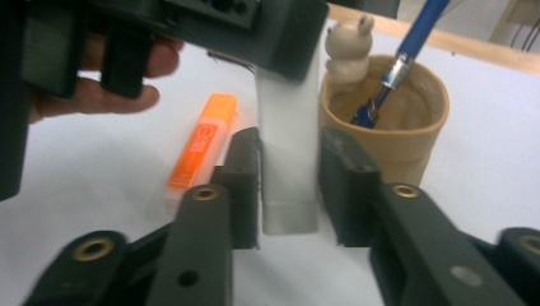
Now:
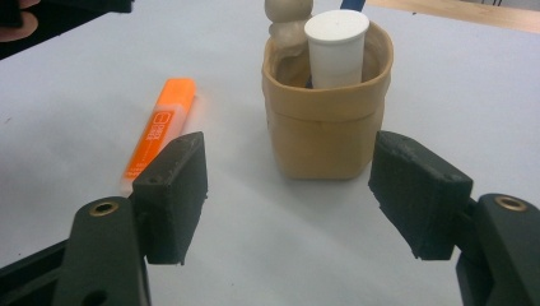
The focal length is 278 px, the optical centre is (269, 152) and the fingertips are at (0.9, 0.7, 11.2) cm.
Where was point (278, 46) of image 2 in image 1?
[334, 81]
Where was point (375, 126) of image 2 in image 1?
[420, 170]
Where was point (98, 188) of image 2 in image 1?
[142, 194]
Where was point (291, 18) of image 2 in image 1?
[349, 57]
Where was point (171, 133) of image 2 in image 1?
[213, 147]
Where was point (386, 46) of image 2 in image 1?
[442, 95]
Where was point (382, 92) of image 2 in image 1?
[432, 140]
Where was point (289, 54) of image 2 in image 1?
[343, 89]
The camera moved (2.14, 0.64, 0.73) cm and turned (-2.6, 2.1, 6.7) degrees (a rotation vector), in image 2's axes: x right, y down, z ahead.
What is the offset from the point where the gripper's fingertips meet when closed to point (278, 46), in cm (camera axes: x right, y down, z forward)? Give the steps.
Same point in image 1: (334, 81)
Lens distortion: small
Corrected for the turn = (334, 81) rotated by (2.6, -2.1, -6.7) degrees = (315, 61)
Disparity in x = 315 - 278 = 37 px
Pixels from centre = 315 - 269 = 46 px
Depth = (focal length · move right - pixels from centre · move ahead) / disparity = (278 · 2.14 - 46 · 0.73) / 37 = (594.92 - 33.58) / 37 = 561.34 / 37 = 15.2 cm
Right of the camera = (x - centre x) · depth / focal length = (278 - 269) · 15.2 / 278 = 0.5 cm
Down from the camera = (y - centre y) · depth / focal length = (46 - 152) · 15.2 / 278 = -5.8 cm
From the fingertips = (right, down, depth) - fingertips = (0.5, -5.8, 15.2) - (0.9, 0.7, 11.2) = (-0.4, -6.5, 4.0) cm
Between the fingers? no
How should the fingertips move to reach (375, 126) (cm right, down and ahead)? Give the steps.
Same point in image 1: (420, 170)
Lens distortion: small
Corrected for the turn = (420, 170) rotated by (2.6, -2.1, -6.7) degrees = (407, 140)
Disparity in x = 407 - 375 = 32 px
Pixels from centre = 407 - 269 = 138 px
Depth = (focal length · move right - pixels from centre · move ahead) / disparity = (278 · 2.14 - 138 · 0.73) / 32 = (594.92 - 100.74) / 32 = 494.18 / 32 = 15.4 cm
Right of the camera = (x - centre x) · depth / focal length = (375 - 269) · 15.4 / 278 = 5.9 cm
Down from the camera = (y - centre y) · depth / focal length = (126 - 152) · 15.4 / 278 = -1.4 cm
From the fingertips = (right, down, depth) - fingertips = (5.9, -1.4, 15.4) - (0.9, 0.7, 11.2) = (5.0, -2.1, 4.2) cm
Between the fingers? no
